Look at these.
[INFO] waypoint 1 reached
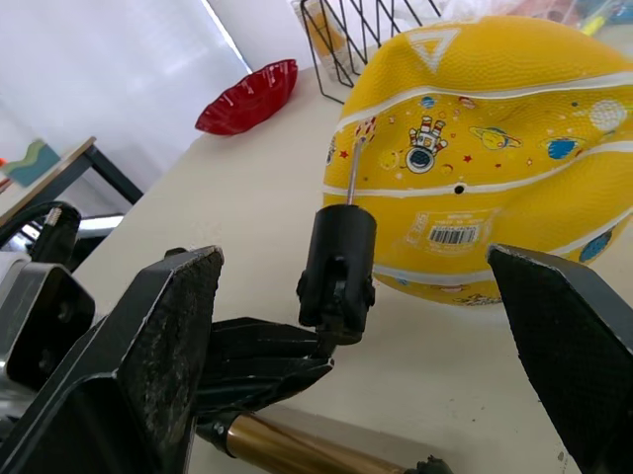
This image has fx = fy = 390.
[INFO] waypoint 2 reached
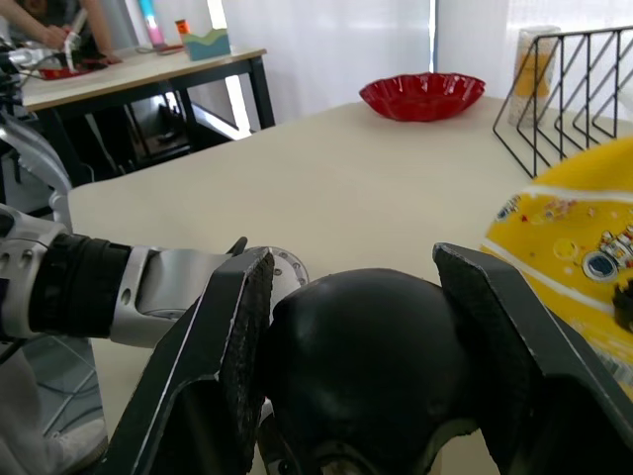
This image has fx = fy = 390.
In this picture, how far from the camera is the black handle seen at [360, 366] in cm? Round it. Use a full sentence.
In this image, the depth of the black handle seen at [360, 366] is roughly 7 cm.

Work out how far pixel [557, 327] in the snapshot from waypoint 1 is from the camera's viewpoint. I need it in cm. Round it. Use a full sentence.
The scene depth at pixel [557, 327] in the snapshot from waypoint 1 is 7 cm.

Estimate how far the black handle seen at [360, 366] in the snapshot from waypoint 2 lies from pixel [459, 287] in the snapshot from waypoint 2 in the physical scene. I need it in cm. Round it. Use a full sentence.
The distance from pixel [459, 287] in the snapshot from waypoint 2 to the black handle seen at [360, 366] in the snapshot from waypoint 2 is 3 cm.

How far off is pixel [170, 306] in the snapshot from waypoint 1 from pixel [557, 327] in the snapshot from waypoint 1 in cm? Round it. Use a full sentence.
Pixel [557, 327] in the snapshot from waypoint 1 and pixel [170, 306] in the snapshot from waypoint 1 sit about 7 cm from each other.

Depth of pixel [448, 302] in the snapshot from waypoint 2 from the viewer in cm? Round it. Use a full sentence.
From where the picture was taken, pixel [448, 302] in the snapshot from waypoint 2 is about 8 cm away.

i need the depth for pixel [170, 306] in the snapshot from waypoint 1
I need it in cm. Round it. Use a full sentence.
The camera is separated from pixel [170, 306] in the snapshot from waypoint 1 by 7 cm.

